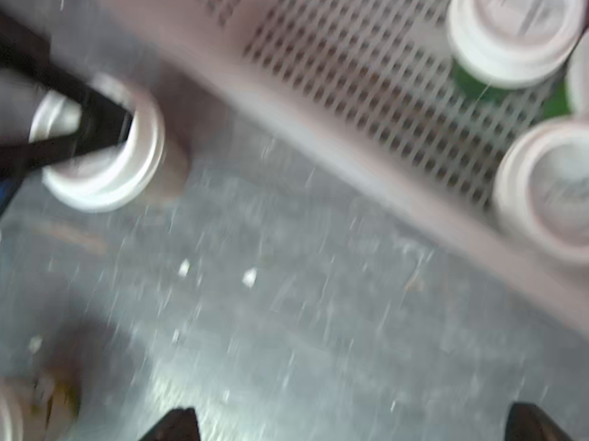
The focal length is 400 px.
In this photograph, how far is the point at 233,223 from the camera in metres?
0.30

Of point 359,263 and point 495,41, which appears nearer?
point 495,41

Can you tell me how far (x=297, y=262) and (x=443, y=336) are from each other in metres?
0.11

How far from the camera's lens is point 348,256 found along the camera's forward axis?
11.12 inches

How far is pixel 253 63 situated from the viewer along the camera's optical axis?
30.8 centimetres

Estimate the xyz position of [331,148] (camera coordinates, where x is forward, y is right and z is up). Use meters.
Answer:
(0.186, 0.018, 0.032)

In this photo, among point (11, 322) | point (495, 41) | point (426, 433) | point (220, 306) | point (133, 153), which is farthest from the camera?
point (11, 322)

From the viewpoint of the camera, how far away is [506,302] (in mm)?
258

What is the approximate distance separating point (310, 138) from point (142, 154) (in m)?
0.10

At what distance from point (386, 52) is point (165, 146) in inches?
6.62

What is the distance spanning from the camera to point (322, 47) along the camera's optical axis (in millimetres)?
304

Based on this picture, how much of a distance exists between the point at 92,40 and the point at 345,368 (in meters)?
0.31

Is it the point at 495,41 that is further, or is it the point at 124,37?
the point at 124,37

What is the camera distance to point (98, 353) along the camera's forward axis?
1.008 ft

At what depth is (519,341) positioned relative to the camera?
254mm

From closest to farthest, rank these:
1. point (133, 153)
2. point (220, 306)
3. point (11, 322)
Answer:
point (133, 153) → point (220, 306) → point (11, 322)

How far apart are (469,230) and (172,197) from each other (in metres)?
0.22

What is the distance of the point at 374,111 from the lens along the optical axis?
11.26 inches

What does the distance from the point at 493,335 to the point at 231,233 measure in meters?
0.19

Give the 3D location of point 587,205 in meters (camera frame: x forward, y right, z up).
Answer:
(0.189, 0.152, 0.007)

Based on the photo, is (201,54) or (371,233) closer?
(201,54)

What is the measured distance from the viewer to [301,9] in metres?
0.31

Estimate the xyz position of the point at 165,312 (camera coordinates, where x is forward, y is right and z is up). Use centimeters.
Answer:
(30.2, -8.9, -6.0)
